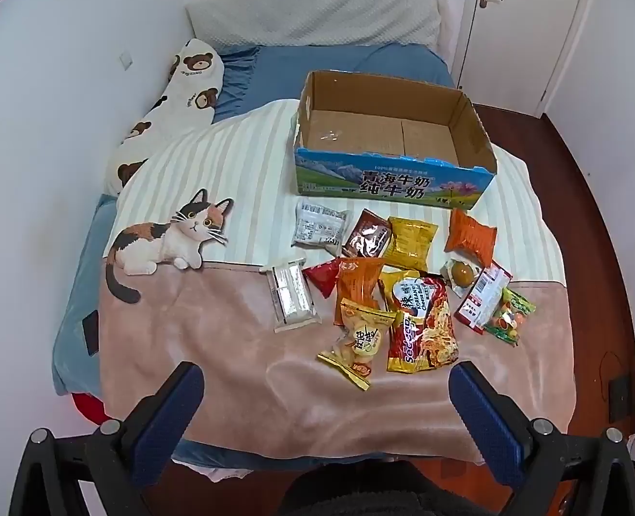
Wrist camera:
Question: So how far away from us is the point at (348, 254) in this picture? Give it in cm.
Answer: 47.6 cm

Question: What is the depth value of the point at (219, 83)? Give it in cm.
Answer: 129.8 cm

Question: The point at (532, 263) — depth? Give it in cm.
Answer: 46.3 cm

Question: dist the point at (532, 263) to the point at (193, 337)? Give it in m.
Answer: 0.618 m

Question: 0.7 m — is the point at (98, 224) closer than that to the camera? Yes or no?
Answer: no

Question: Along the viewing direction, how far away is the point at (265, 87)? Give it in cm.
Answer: 127.8 cm

